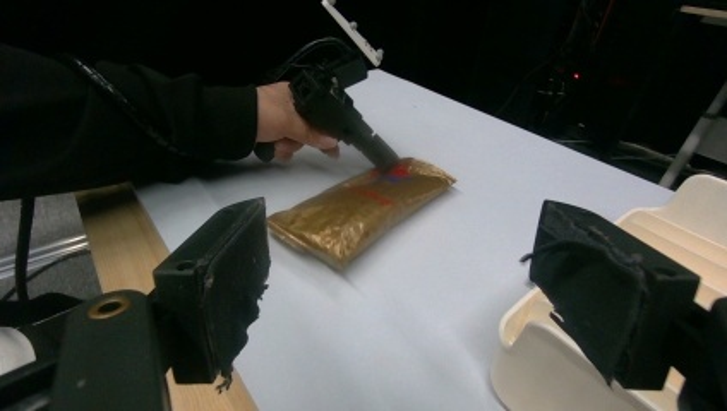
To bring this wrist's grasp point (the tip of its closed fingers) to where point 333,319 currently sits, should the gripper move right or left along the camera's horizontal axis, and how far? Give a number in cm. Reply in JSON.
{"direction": "left", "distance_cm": 3.0}

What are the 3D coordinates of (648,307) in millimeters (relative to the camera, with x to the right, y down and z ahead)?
(52, 19, 67)

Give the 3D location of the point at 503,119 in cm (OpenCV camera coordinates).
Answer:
(62.4, -38.3, 165.3)

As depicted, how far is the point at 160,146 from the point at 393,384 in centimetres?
28.6

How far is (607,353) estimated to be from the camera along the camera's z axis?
0.08 meters

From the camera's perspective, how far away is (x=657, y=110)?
5.612ft

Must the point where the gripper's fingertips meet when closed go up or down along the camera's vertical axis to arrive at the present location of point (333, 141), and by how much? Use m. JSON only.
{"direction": "up", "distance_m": 0.071}

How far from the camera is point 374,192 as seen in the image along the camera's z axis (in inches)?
14.24

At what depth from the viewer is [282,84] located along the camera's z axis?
371mm

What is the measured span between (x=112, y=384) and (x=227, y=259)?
2.8 cm

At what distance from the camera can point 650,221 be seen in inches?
12.08

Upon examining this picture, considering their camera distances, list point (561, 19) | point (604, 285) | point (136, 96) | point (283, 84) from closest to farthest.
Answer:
point (604, 285), point (136, 96), point (283, 84), point (561, 19)

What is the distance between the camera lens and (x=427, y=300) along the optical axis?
290 mm

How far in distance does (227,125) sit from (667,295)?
0.35 m

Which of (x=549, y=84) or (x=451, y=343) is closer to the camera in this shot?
(x=451, y=343)

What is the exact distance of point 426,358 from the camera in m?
0.25

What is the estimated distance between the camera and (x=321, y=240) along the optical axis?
308mm

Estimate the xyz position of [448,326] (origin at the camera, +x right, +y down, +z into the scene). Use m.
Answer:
(0.062, 0.088, 0.271)

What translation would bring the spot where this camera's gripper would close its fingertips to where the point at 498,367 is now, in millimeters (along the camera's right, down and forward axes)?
(68, 86, 100)

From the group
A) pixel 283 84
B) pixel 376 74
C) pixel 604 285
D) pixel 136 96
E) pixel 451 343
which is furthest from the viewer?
pixel 376 74

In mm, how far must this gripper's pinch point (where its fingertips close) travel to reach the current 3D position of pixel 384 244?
231

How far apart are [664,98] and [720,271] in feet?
6.17

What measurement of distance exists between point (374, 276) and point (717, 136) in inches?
65.32

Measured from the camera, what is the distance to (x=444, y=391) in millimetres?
232

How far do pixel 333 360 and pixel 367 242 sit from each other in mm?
106

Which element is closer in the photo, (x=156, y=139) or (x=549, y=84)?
(x=156, y=139)

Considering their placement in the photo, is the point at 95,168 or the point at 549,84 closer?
the point at 95,168
